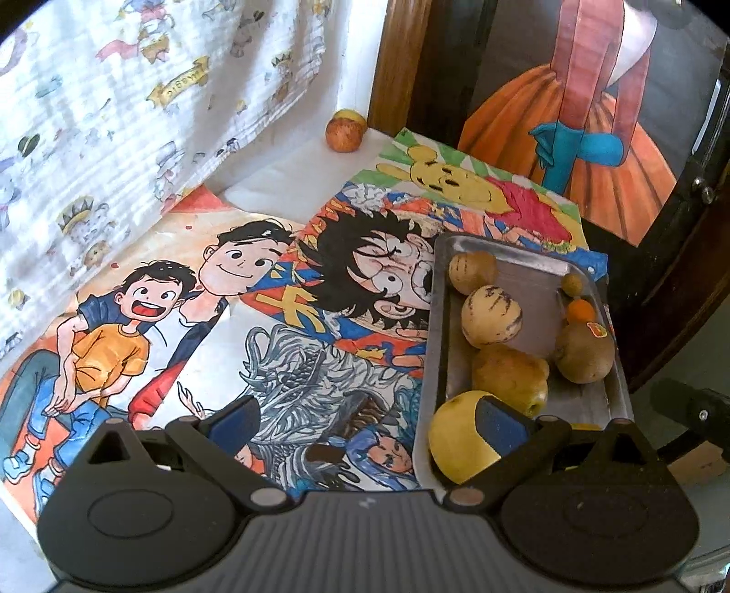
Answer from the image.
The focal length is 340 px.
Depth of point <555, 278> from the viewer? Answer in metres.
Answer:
approx. 0.364 m
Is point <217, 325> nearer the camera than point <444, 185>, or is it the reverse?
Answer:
point <217, 325>
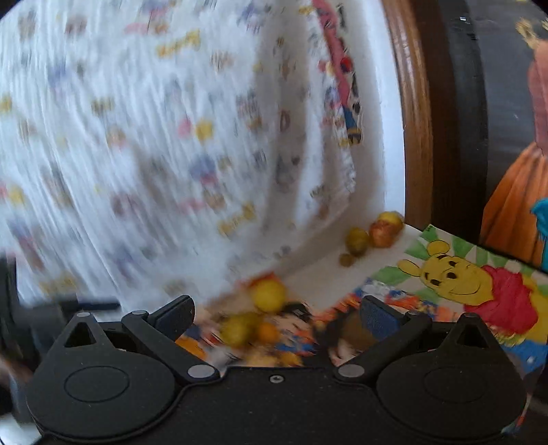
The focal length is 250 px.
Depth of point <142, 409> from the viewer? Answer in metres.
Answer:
approx. 0.038 m
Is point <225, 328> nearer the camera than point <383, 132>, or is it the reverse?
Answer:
point <225, 328>
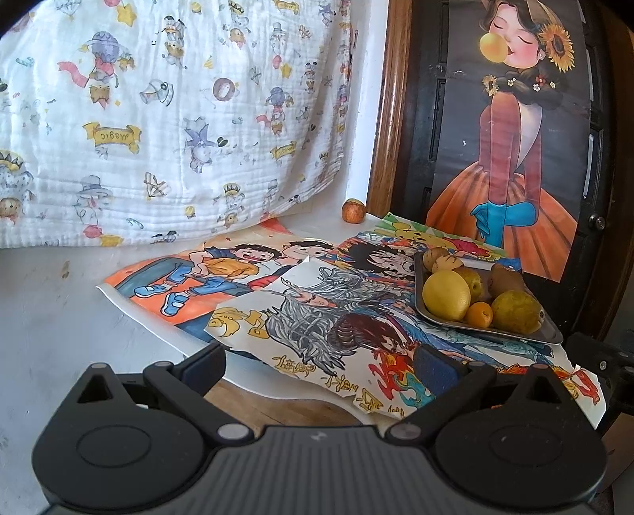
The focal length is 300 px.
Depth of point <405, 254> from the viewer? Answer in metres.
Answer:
approx. 0.579 m
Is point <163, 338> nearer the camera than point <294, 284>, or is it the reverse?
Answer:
point <163, 338>
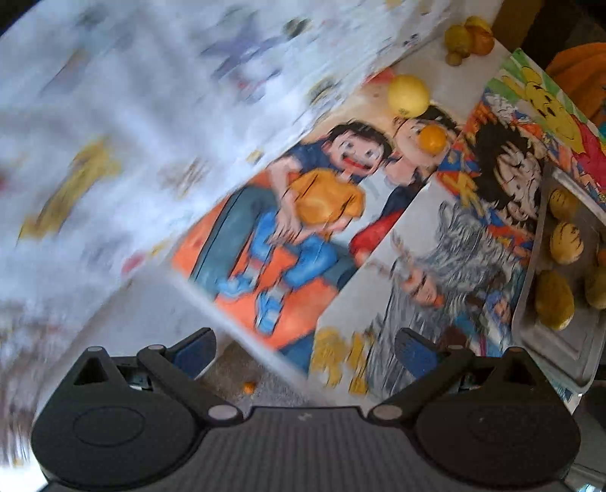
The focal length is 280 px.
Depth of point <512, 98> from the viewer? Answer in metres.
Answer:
approx. 0.327 m
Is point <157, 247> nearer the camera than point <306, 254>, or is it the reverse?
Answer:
point <157, 247>
